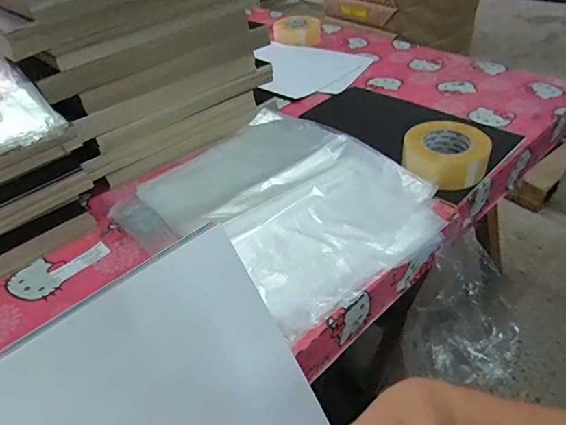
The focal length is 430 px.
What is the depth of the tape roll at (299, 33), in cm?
127.0
